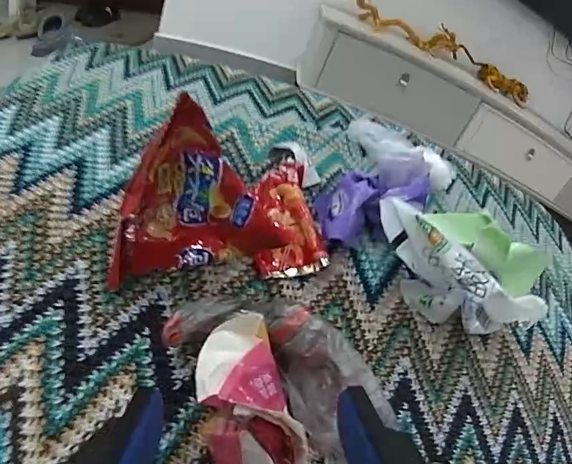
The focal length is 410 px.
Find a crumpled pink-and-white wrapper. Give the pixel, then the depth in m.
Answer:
(249, 405), 0.119 m

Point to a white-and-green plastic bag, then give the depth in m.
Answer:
[468,265], 0.191 m

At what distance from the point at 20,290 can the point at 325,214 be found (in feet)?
0.537

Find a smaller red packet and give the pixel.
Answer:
(290,219)

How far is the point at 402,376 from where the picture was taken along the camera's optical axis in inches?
7.39

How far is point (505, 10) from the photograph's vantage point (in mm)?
1330

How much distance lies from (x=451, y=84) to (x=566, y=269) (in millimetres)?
1160

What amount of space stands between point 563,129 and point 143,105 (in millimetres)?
2055

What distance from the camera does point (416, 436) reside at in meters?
0.164

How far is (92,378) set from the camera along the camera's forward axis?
0.136 m

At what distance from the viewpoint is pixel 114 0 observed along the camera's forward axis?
1.875 m

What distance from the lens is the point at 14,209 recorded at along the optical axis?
7.06 inches

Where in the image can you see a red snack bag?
(184, 199)

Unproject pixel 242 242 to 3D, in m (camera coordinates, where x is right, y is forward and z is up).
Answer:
(-0.019, 0.184, -0.005)

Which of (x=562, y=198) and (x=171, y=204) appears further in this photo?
(x=562, y=198)

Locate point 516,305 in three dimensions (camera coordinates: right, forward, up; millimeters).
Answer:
(124, 191, -35)

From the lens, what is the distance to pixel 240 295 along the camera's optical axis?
0.191m

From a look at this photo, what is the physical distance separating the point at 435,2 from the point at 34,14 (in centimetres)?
184.4

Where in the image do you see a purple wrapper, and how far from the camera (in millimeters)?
(342,202), 227 millimeters

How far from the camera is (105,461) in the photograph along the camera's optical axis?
0.227 ft

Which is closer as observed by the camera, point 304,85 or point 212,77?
point 212,77

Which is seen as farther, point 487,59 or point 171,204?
point 487,59
